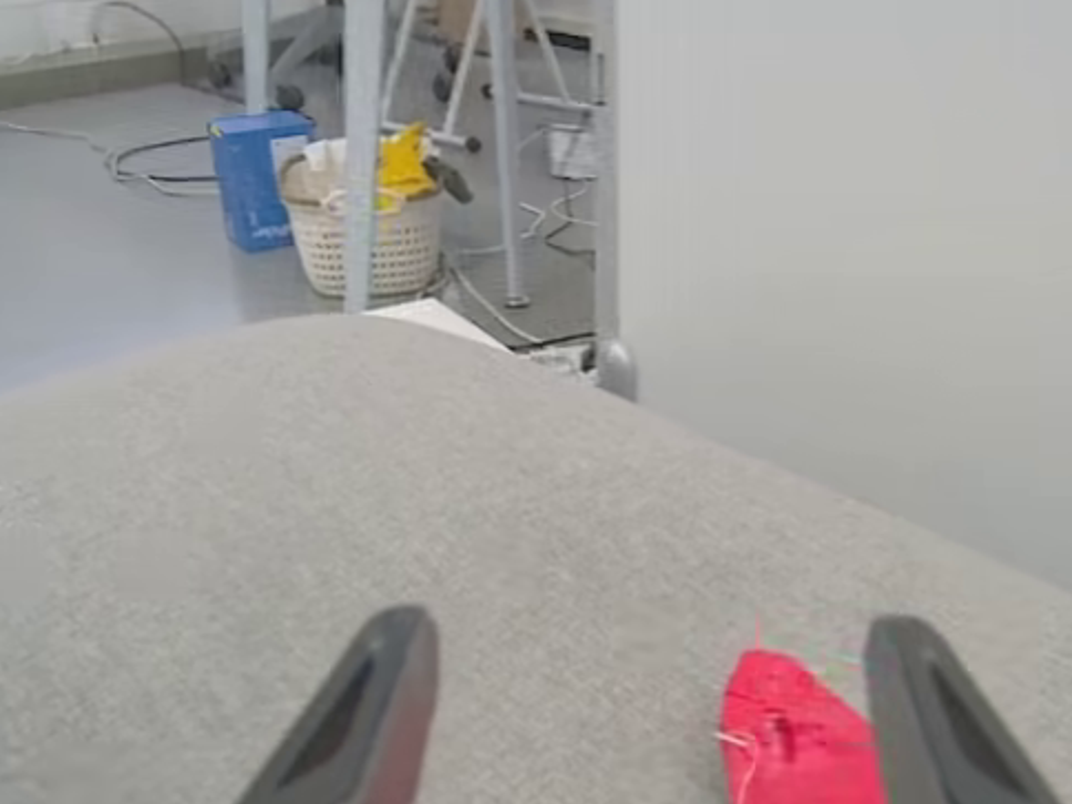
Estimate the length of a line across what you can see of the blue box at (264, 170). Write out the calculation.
Real size ≈ 21.1 cm
Opposite edges: (261, 114), (270, 249)
Size in pixels = √((270 − 261)² + (249 − 114)²) = 135 px
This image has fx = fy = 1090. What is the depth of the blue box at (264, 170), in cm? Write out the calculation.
Distance from the camera = focal length × real size ÷ size in pixels = 1090 × 21.1 ÷ 135 = 170.4 cm
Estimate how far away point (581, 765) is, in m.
0.30
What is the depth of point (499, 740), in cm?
31.2
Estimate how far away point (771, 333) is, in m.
0.74
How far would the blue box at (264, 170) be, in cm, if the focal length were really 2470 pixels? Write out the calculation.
Distance from the camera = focal length × real size ÷ size in pixels = 2470 × 21.1 ÷ 135 = 386.1 cm
